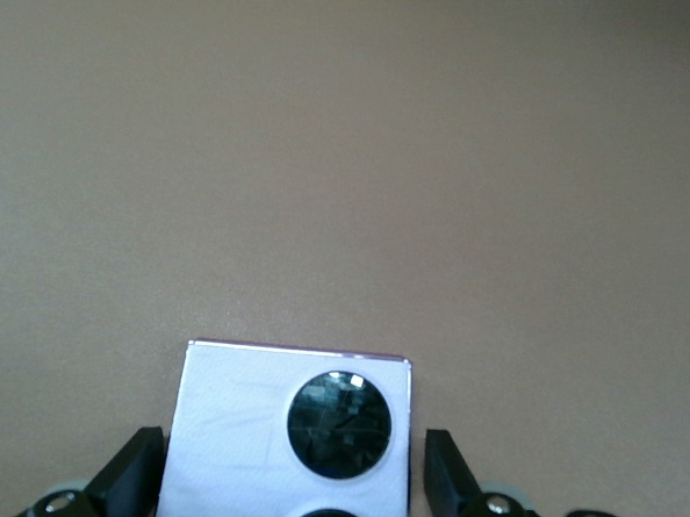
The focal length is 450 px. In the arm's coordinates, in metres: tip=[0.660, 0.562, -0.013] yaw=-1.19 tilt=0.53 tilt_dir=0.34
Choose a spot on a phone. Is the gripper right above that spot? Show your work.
Phone: pixel (287, 449)
Where the gripper would land: (299, 440)
Gap right in the image ≈ -0.003 m
Gap up in the image ≈ -0.004 m
Image right, in the arm's axes = (cos(yaw), sin(yaw)) = (cos(-1.19), sin(-1.19)) = (0.372, -0.928)
Image up, in the arm's axes = (-sin(yaw), cos(yaw)) = (0.928, 0.372)
Move = gap right × image right + gap up × image up = -0.003 × (0.372, -0.928) + (-0.004) × (0.928, 0.372) = (-0.005, 0.001) m
Goal = tip + move = (0.660, 0.562) + (-0.005, 0.001) = (0.655, 0.563) m
Distance to move = √((-0.005)² + 0.001²) = 0.005 m
Lined up (within 0.02 m)? 0.005 < 0.02, so yes
